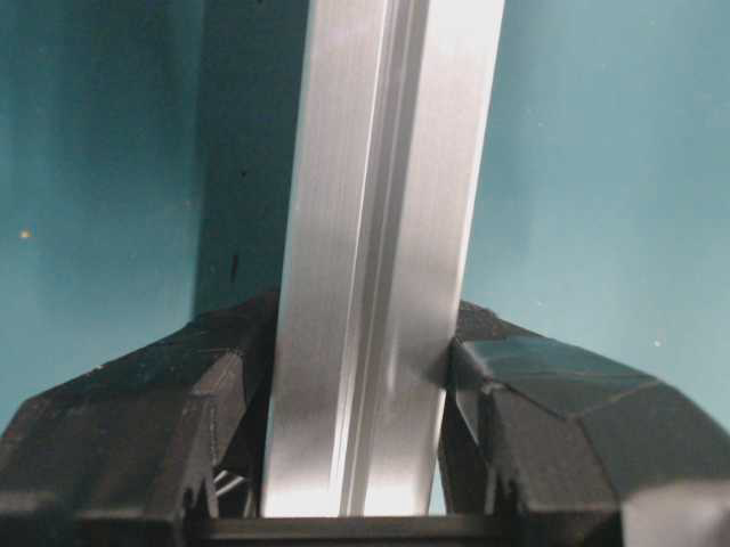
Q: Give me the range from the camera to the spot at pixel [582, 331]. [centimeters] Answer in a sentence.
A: In camera coordinates, the spot at pixel [582, 331] has a depth of 17.9 cm.
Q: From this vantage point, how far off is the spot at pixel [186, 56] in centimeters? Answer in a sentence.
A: The camera's distance to the spot at pixel [186, 56] comes out to 15.8 cm.
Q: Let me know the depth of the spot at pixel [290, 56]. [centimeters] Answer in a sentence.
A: The camera is separated from the spot at pixel [290, 56] by 15.9 cm.
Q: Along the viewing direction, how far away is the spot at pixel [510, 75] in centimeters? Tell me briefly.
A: The depth of the spot at pixel [510, 75] is 16.5 cm.
